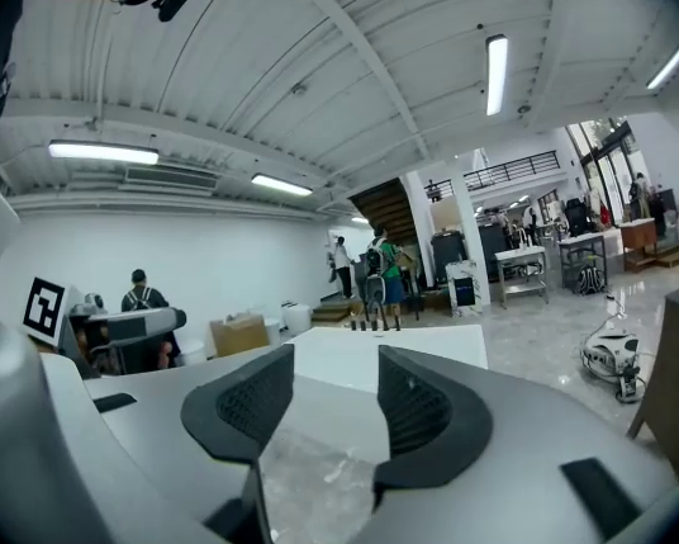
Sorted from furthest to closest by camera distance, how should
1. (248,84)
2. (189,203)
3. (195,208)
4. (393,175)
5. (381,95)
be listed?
1. (393,175)
2. (195,208)
3. (189,203)
4. (381,95)
5. (248,84)

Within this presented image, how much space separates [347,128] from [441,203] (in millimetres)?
3447

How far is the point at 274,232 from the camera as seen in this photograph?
165.73 inches

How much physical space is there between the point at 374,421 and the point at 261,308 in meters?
3.111

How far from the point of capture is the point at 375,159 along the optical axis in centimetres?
315.1

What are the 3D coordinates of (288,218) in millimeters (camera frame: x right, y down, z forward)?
(-1292, -1338, 4595)

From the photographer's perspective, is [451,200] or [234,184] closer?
[234,184]

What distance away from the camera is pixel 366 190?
4379mm

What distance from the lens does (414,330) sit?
1401mm

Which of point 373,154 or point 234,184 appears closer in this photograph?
point 373,154

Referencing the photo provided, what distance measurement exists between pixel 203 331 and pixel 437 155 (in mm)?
5076

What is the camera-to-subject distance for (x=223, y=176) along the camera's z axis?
8.467 feet

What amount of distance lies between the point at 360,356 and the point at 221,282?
297.6 cm

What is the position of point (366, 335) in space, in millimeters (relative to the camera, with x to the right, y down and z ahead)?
(220, 510, 1510)

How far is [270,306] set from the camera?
386.8cm

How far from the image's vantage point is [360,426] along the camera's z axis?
85.2 cm

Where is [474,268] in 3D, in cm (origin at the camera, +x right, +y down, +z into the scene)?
(197.8, -2.6, 251.1)

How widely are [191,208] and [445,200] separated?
5545mm

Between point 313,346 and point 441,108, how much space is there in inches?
127.43

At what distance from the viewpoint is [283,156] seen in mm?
2389

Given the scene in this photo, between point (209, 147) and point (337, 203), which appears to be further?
point (337, 203)

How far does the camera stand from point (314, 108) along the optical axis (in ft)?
5.545

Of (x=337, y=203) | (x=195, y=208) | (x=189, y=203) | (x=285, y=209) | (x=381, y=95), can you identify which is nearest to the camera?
(x=381, y=95)
